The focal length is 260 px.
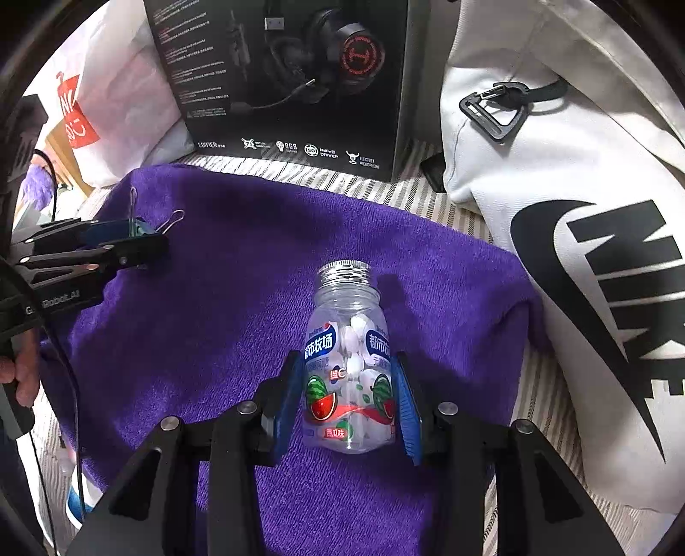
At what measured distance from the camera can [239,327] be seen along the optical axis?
0.133 m

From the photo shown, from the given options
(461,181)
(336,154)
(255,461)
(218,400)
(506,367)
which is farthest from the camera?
(336,154)

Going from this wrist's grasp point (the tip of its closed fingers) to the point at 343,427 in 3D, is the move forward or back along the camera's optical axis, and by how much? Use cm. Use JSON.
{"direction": "back", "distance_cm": 5.1}

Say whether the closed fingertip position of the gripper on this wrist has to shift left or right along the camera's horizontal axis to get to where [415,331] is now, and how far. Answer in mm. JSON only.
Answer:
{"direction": "right", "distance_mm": 32}

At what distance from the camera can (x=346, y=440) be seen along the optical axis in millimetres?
76

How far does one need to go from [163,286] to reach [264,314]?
0.268 feet

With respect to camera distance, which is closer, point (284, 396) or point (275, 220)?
point (284, 396)

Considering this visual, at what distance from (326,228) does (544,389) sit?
156 mm

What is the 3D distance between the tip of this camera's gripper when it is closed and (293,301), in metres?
0.044

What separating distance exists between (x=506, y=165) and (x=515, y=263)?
4.8 centimetres

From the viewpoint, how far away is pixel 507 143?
9.3 cm

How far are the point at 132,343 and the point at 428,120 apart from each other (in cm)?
27.8

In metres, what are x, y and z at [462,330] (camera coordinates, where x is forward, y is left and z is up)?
(0.122, -0.057, -0.020)

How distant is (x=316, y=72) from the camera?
119 mm

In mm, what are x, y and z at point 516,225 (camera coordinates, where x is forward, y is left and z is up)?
(101, -78, 30)

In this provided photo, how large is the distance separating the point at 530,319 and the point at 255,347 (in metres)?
0.137

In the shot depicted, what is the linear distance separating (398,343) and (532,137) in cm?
11.9

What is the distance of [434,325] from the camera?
0.128 m

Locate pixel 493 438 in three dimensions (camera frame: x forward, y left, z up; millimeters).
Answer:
(63, -45, -46)

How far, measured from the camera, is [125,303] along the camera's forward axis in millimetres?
141

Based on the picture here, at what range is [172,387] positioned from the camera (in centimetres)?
11.7

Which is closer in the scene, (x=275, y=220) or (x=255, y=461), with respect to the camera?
(x=255, y=461)

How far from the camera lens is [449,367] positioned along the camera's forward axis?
11.9cm

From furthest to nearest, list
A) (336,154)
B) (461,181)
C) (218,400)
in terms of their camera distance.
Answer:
(336,154), (461,181), (218,400)

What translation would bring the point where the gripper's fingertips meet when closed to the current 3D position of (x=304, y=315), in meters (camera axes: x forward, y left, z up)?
(0.005, 0.024, 0.024)

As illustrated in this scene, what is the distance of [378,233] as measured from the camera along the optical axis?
12.7cm

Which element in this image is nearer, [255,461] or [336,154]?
[255,461]
